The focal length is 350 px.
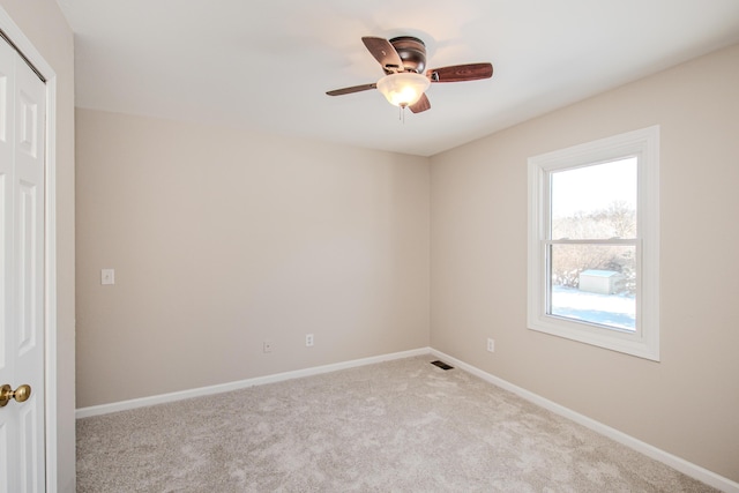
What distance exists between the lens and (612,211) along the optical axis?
2.61 metres

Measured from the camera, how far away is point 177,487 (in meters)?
2.00

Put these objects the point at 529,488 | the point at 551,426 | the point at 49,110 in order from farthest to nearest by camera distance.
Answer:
the point at 551,426 → the point at 529,488 → the point at 49,110

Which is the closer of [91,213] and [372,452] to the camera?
[372,452]

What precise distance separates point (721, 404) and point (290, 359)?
3.22 meters

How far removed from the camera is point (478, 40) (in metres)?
1.92

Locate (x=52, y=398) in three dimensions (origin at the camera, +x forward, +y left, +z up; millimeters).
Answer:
(1497, 1343, -646)

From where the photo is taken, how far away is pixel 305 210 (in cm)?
367

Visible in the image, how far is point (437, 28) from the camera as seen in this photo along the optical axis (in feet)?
5.90

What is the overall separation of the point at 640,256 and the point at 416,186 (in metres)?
2.44

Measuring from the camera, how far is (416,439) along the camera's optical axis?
8.13 ft

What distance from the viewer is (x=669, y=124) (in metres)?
2.20

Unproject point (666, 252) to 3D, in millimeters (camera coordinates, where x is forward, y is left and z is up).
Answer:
(2213, -1862, -36)

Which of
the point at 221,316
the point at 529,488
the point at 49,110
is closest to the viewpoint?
the point at 49,110

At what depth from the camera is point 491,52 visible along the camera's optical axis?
6.64ft

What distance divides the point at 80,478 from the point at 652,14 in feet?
12.9

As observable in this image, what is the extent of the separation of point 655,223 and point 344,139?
270cm

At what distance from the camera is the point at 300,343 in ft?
12.0

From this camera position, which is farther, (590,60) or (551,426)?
(551,426)

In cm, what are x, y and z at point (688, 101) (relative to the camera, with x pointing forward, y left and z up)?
(211, -191, 87)

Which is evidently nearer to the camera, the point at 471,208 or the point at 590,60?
the point at 590,60

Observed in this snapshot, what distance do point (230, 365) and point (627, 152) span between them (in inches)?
144

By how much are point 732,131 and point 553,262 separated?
1419 mm
